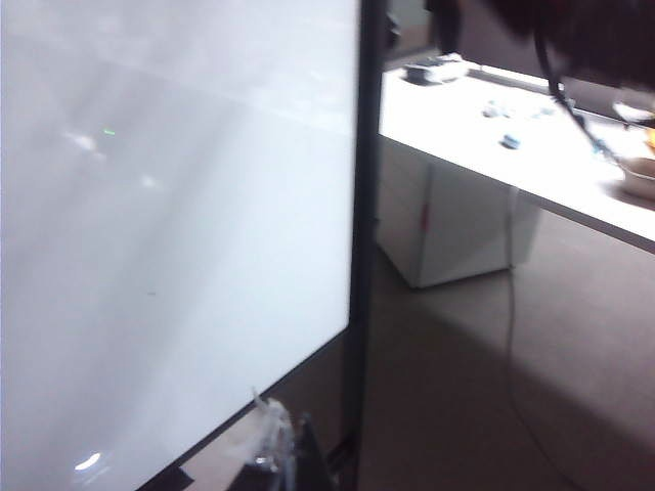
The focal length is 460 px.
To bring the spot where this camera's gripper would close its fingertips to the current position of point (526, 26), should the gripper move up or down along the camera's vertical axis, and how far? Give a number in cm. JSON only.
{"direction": "up", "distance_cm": 15.1}

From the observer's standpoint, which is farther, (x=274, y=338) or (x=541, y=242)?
(x=541, y=242)

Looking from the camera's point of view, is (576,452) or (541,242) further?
(541,242)

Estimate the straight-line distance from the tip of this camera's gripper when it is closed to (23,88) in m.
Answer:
0.309

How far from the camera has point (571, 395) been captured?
144.8 cm

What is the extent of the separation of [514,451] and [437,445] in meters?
0.210

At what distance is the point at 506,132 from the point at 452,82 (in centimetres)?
51.4

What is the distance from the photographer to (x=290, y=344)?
64.0 centimetres

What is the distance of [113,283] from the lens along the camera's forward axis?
0.396 meters

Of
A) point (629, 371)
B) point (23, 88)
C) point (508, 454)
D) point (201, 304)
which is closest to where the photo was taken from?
point (23, 88)

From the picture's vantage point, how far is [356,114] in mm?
547

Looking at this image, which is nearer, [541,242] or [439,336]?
[439,336]

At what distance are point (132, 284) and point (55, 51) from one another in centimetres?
19.4

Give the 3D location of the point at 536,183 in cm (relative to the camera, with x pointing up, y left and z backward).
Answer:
(13.7, -43.5, -101.1)

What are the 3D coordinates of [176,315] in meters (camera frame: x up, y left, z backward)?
(-0.068, 0.159, -0.463)

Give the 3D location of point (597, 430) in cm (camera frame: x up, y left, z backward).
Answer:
(-53.0, -75.4, -134.8)

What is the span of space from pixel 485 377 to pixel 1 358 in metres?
1.409

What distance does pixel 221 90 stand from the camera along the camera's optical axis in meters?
0.401

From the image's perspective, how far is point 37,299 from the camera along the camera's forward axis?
0.353 metres

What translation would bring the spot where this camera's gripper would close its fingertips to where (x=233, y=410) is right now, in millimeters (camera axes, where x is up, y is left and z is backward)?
(-174, 123, -507)

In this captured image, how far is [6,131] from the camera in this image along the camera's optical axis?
0.975 feet

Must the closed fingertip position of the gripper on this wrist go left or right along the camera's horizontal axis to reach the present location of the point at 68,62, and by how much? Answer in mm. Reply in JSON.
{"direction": "left", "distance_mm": 168}

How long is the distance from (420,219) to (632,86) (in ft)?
4.832

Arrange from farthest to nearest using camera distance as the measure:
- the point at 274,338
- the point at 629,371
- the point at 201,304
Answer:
the point at 629,371, the point at 274,338, the point at 201,304

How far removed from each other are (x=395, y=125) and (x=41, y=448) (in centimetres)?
112.1

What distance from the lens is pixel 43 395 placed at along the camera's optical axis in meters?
0.389

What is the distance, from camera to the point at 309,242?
579mm
